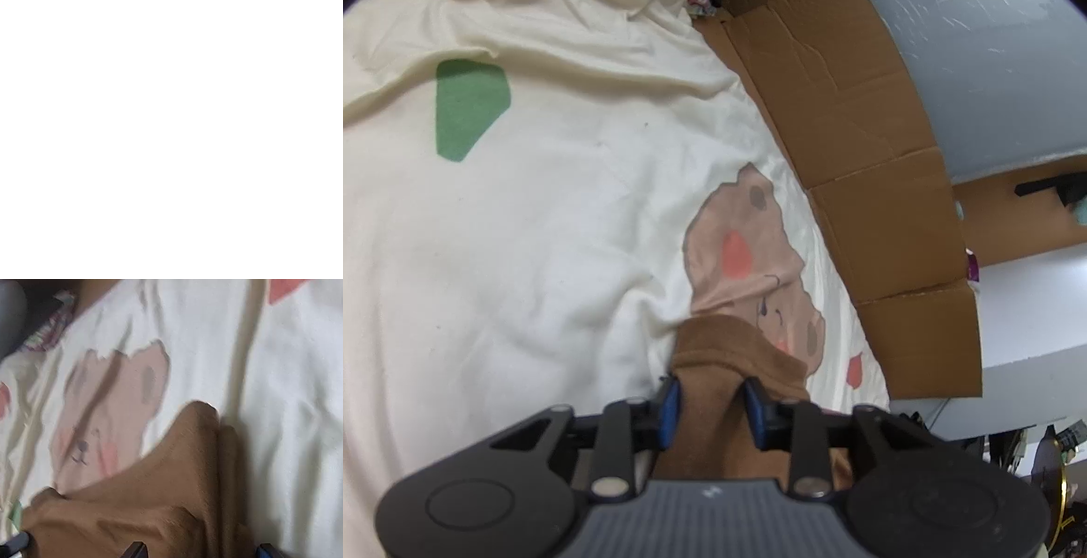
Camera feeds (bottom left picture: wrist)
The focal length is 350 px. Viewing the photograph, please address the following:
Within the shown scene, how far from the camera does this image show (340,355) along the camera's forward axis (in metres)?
0.150

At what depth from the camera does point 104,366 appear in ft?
1.168

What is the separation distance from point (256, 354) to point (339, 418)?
6.9 cm

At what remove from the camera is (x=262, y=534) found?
15.2cm

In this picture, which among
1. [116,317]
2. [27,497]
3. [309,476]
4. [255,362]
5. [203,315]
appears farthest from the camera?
[27,497]

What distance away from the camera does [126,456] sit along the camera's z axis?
0.887 ft

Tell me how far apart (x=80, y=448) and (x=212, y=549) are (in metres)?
0.235

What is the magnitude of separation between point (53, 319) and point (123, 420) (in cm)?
41.1

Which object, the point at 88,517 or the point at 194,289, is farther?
the point at 194,289

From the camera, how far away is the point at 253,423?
0.181 meters

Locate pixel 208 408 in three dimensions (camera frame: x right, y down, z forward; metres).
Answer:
(0.019, -0.005, 0.185)

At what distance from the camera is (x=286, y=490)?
15.1cm

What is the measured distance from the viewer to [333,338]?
157mm

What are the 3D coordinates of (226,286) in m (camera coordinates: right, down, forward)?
(0.038, -0.097, 0.240)

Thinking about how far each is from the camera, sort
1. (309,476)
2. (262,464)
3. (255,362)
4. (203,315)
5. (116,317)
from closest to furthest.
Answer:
(309,476)
(262,464)
(255,362)
(203,315)
(116,317)

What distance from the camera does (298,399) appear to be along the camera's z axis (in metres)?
0.163

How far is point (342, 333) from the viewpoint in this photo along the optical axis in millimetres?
153

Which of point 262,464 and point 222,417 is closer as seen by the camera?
point 262,464

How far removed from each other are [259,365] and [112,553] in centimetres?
13.4

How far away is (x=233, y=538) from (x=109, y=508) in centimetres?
8.1

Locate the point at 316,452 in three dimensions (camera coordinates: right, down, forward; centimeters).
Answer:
(6.4, 1.4, 14.5)

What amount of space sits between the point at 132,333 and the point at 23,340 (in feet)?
1.210

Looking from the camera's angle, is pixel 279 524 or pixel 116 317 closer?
pixel 279 524
